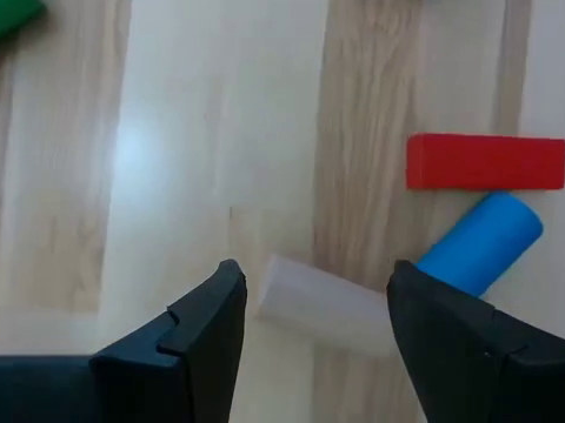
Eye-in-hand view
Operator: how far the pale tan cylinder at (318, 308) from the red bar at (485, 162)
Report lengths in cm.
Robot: Around 10.3 centimeters.
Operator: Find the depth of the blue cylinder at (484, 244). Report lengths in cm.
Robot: Around 16.7 centimeters.
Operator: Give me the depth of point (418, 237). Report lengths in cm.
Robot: Around 18.9 centimeters.
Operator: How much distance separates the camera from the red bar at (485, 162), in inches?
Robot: Around 7.0 inches.
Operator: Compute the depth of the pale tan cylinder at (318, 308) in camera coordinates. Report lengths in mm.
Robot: Around 173 millimeters.
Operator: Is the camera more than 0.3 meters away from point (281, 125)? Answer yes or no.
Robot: No.
